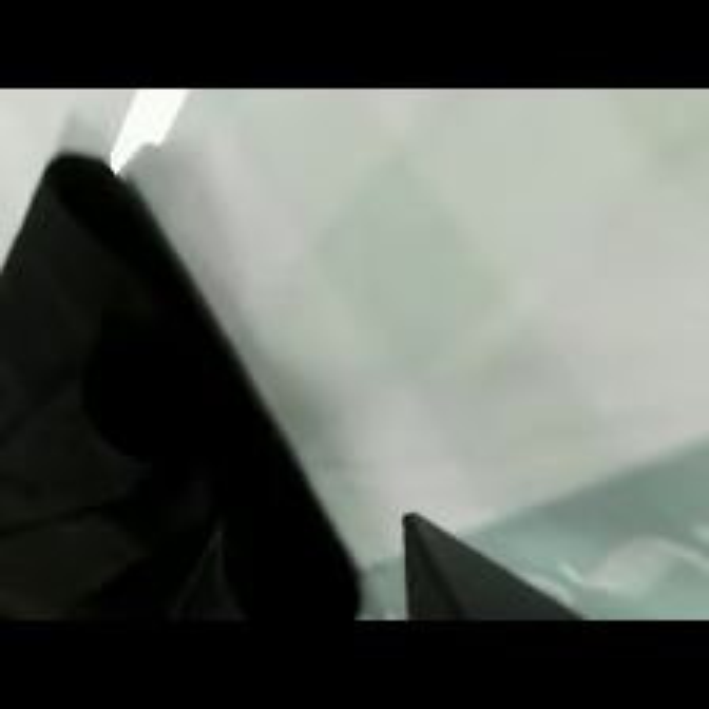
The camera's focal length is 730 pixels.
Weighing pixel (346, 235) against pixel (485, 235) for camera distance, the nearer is pixel (485, 235).
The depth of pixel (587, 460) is 0.163 m.
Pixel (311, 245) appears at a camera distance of 0.196 m.
